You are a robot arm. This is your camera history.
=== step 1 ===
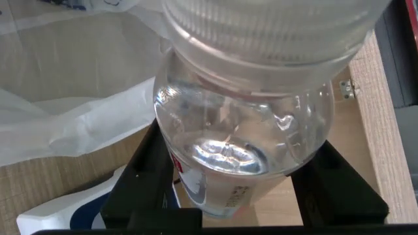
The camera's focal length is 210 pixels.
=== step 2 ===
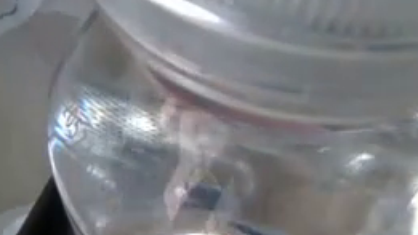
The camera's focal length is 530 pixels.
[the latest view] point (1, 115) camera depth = 12 inches
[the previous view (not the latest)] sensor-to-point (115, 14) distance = 11 inches
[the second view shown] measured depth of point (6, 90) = 13 inches
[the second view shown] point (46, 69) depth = 14 inches
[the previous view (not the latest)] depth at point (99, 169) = 9 inches
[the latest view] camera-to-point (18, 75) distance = 13 inches
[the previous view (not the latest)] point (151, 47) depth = 12 inches
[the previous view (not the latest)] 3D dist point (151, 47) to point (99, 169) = 7 inches
